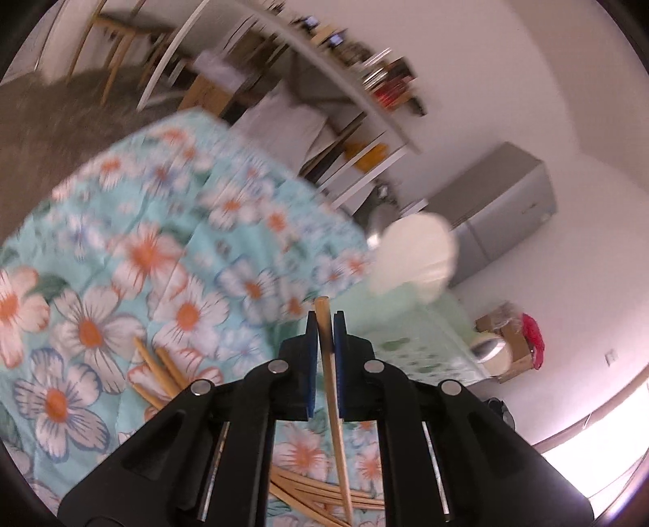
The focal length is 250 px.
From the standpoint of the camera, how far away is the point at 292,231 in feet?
0.997

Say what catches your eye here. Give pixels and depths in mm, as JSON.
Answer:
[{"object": "grey fridge", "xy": [499, 206], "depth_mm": 1604}, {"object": "white spoon bowl", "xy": [417, 259], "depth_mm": 153}]

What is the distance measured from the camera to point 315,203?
379mm

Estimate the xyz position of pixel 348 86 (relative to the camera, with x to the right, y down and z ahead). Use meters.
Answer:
(0.081, -0.625, 0.752)

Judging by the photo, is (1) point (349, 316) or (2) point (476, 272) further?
(2) point (476, 272)

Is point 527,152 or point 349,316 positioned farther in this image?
point 527,152

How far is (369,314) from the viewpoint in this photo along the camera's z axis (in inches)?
6.45

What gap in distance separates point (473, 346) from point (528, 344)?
1.587 m

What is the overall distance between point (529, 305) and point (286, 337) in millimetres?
2116

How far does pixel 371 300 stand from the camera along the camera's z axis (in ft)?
0.563

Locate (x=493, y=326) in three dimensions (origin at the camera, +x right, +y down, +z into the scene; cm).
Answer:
(110.4, 45.6, 133.5)

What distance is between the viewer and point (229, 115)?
3.710 feet

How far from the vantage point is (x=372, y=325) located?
159 mm

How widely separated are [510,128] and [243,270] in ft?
8.858

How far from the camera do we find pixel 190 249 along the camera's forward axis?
7.08 inches

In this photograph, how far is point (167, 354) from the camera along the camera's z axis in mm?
126

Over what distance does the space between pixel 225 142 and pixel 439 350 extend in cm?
35.5

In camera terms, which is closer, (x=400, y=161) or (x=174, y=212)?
(x=174, y=212)
